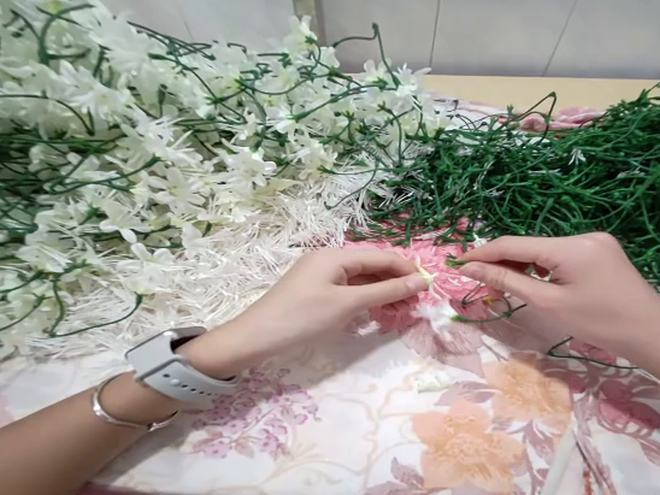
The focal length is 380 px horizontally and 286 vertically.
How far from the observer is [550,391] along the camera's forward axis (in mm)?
207

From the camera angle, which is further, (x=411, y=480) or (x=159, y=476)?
(x=159, y=476)

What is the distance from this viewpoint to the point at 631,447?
0.582 feet

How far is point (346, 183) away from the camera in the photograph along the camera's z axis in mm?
324

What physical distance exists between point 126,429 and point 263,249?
6.93 inches

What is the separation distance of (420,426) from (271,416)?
0.094m

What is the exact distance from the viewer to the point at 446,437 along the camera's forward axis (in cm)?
19.6

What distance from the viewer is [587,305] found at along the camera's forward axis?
16.6 cm

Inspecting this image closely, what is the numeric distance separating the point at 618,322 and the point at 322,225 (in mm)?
226

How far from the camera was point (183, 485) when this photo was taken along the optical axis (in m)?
0.198

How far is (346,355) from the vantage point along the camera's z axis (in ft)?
0.812

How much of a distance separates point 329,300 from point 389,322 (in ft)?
0.290

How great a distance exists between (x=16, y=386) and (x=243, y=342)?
196 millimetres

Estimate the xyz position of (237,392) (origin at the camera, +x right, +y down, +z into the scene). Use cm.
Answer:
(-6.1, 12.5, 23.8)

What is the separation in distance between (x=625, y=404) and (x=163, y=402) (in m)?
0.275

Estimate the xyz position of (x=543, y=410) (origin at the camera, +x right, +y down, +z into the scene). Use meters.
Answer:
(0.132, 0.131, 0.198)

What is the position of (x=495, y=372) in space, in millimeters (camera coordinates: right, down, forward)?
(110, 107, 223)

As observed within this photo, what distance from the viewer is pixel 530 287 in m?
0.192

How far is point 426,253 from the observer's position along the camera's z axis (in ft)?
1.028
